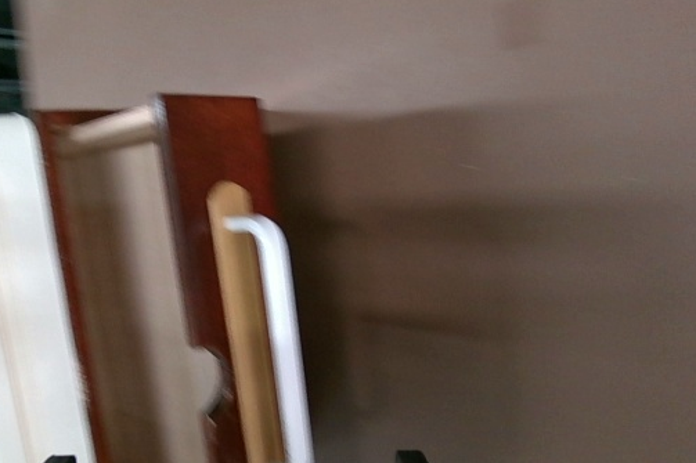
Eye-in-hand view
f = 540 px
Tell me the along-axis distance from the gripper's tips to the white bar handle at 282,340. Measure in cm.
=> 14.3 centimetres
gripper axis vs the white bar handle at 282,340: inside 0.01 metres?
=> no
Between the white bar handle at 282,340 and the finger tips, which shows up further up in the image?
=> the white bar handle at 282,340
